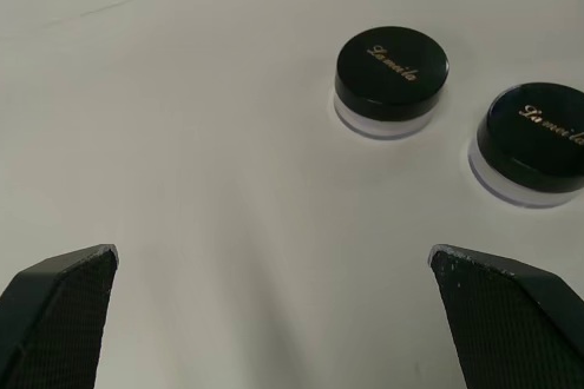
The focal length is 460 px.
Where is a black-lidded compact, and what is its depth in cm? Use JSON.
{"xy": [539, 149], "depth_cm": 18.6}
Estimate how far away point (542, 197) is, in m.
0.190
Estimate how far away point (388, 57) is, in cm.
21.5
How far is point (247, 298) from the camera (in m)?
0.194
